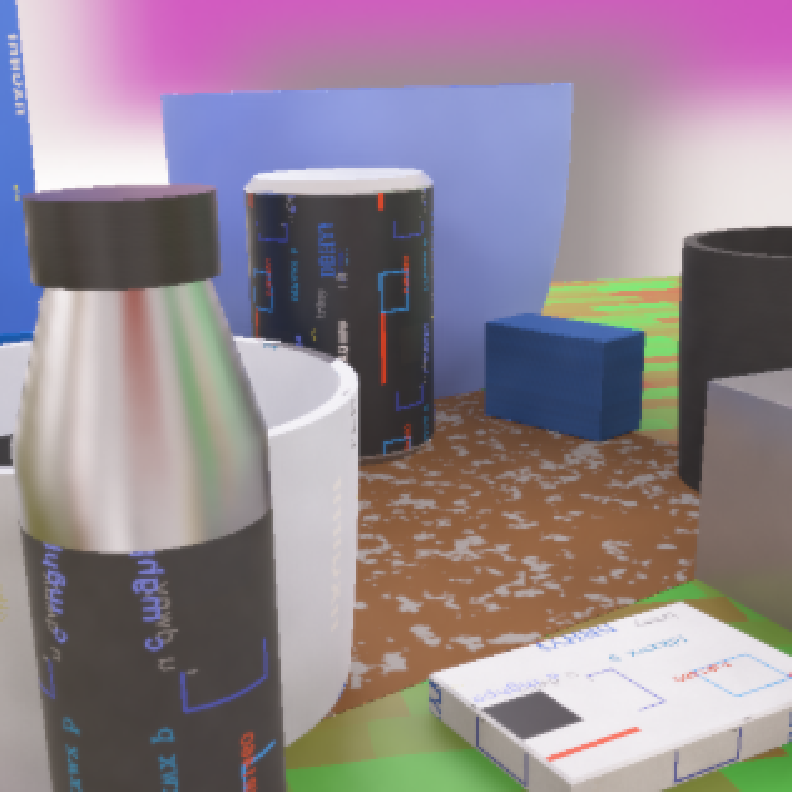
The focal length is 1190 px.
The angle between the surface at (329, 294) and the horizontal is 90°.
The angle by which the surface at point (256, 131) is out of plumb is 0°.
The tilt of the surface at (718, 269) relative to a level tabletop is 90°.
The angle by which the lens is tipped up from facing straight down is 76°.
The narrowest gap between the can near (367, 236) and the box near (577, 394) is 36 millimeters.
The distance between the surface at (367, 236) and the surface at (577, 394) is 117 millimeters.
